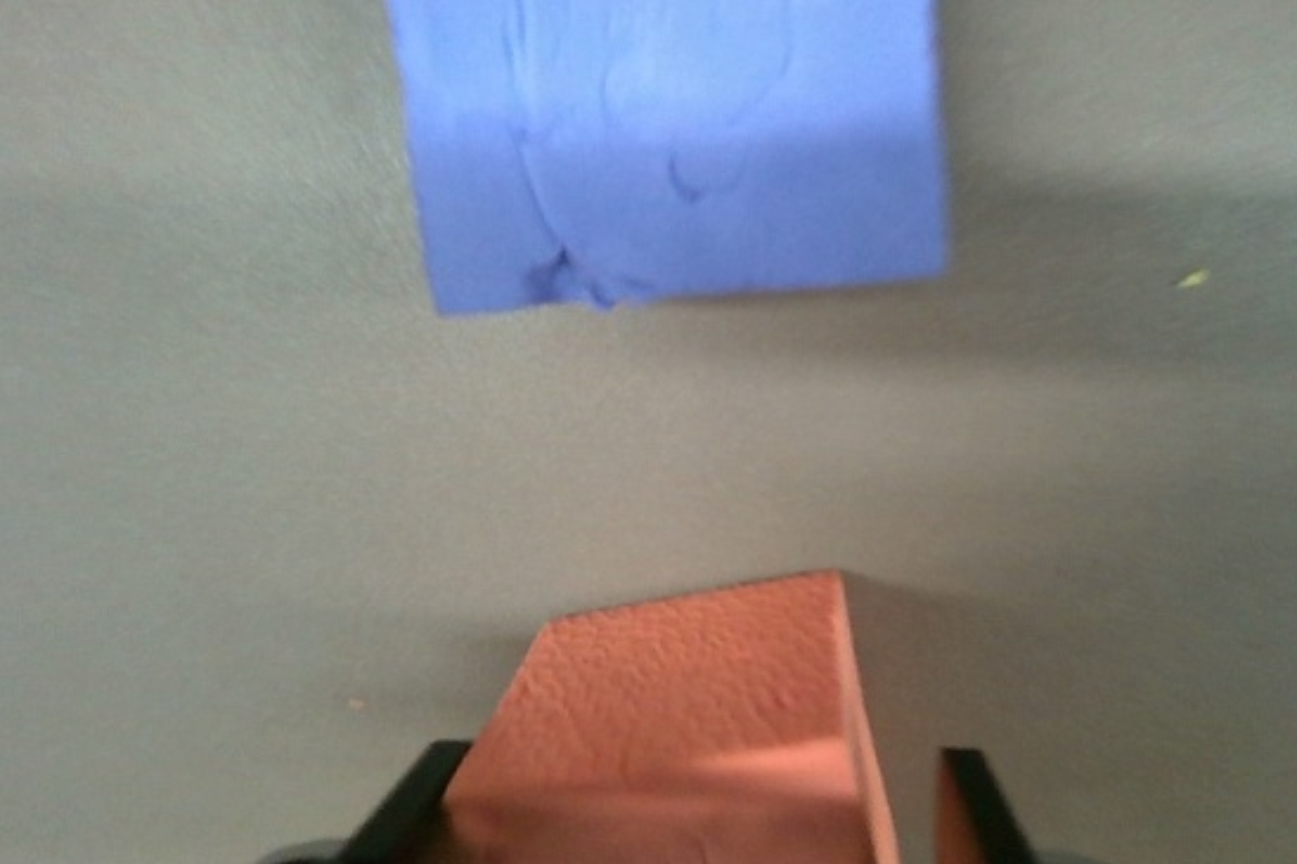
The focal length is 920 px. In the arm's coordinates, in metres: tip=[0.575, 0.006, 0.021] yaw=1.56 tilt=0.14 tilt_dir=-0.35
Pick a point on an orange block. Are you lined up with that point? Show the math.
Orange block: pixel (670, 810)
Spot straight below the gripper: (707, 811)
Error right in the image ≈ 0.000 m
Error up in the image ≈ 0.024 m
Image right, in the arm's axes = (cos(yaw), sin(yaw)) = (cos(1.56), sin(1.56)) = (0.011, 1.000)
Image up, in the arm's axes = (-sin(yaw), cos(yaw)) = (-1.000, 0.011)
Move = error right × image right + error up × image up = 0.000 × (0.011, 1.000) + 0.024 × (-1.000, 0.011) = (-0.024, 0.000) m
New position = tip + move = (0.575, 0.006) + (-0.024, 0.000) = (0.551, 0.006) m
Length of the move = √((-0.024)² + 0.000²) = 0.024 m
Lined up (within 0.02 m)? 0.024 ≥ 0.02, so no
